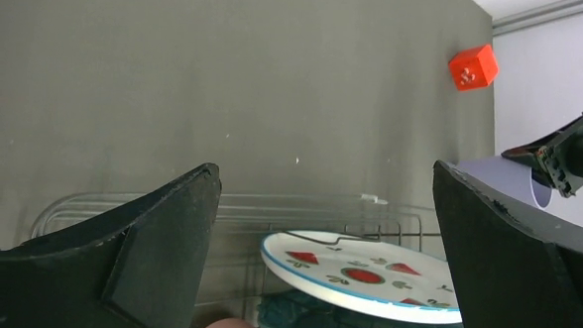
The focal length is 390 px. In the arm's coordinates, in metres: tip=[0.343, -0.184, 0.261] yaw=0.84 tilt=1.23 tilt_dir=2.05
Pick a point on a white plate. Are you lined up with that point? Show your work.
White plate: pixel (384, 279)
Spot straight below the gripper: (126, 189)
Gap right in the image ≈ 0.190 m
Gap up in the image ≈ -0.079 m
Image right, in the arm's axes = (cos(yaw), sin(yaw)) = (cos(0.84), sin(0.84)) = (0.667, 0.745)
Image up, in the arm's axes = (-sin(yaw), cos(yaw)) = (-0.745, 0.667)
Move = gap right × image right + gap up × image up = 0.190 × (0.667, 0.745) + (-0.079) × (-0.745, 0.667) = (0.186, 0.089) m
New position = tip + move = (0.343, -0.184) + (0.186, 0.089) = (0.529, -0.095) m
Distance to move = √(0.186² + 0.089²) = 0.206 m
Lined up (within 0.02 m)? 0.206 ≥ 0.02, so no
